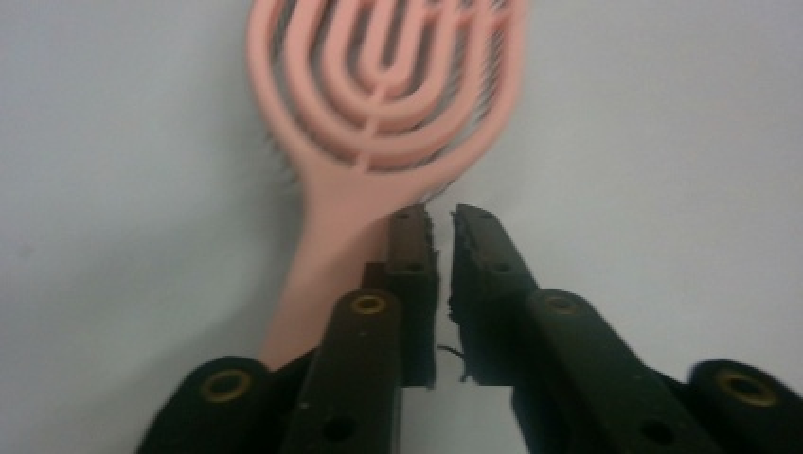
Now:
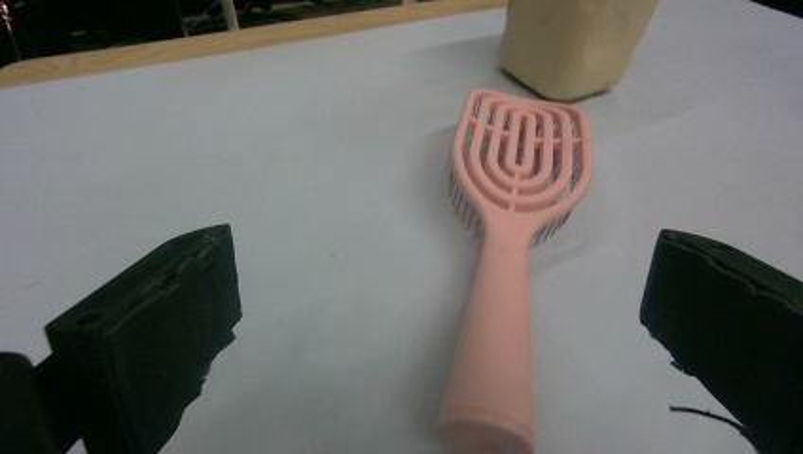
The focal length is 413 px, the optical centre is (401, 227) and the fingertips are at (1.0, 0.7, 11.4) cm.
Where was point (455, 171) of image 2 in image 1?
[254, 81]
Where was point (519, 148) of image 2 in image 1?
[393, 28]
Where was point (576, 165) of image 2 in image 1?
[494, 68]
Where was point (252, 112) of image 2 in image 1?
out of view
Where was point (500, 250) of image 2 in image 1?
[326, 255]
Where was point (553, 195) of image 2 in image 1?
[443, 136]
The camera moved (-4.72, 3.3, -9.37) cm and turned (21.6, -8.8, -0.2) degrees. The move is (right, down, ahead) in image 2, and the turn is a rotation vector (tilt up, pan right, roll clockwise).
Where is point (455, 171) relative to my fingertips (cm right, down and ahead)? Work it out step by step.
Match in image 1: (254, 81)
Lens distortion: small
Without the rotation = (254, 81) rotated by (-21.6, 8.8, 0.2) degrees = (329, 245)
Disparity in x = 329 - 455 = -126 px
Pixels from centre = 329 - 401 = -72 px
Depth = (focal length * move right - pixels from centre * move ahead) / disparity = (413 * (-4.72) - (-72) * (-9.37)) / (-126) = (-1949.36 - 674.64) / (-126) = -2624 / (-126) = 20.8 cm
Right of the camera = (x - centre x) * depth / focal length = (455 - 401) * 20.8 / 413 = 2.7 cm
Down from the camera = (y - centre y) * depth / focal length = (171 - 227) * 20.8 / 413 = -2.8 cm
Offset = (right, down, depth) - fingertips = (2.7, -2.8, 20.8) - (1.0, 0.7, 11.4) = (1.7, -3.5, 9.4) cm
Between the fingers? no
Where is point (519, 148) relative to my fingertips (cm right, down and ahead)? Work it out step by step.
Match in image 1: (393, 28)
Lens distortion: small
Without the rotation = (393, 28) rotated by (-21.6, 8.8, 0.2) degrees = (456, 197)
Disparity in x = 456 - 519 = -63 px
Pixels from centre = 456 - 401 = 55 px
Depth = (focal length * move right - pixels from centre * move ahead) / disparity = (413 * (-4.72) - 55 * (-9.37)) / (-63) = (-1949.36 - (-515.35)) / (-63) = -1434.01 / (-63) = 22.8 cm
Right of the camera = (x - centre x) * depth / focal length = (519 - 401) * 22.8 / 413 = 6.5 cm
Down from the camera = (y - centre y) * depth / focal length = (148 - 227) * 22.8 / 413 = -4.4 cm
Offset = (right, down, depth) - fingertips = (6.5, -4.4, 22.8) - (1.0, 0.7, 11.4) = (5.5, -5.1, 11.4) cm
Between the fingers? no
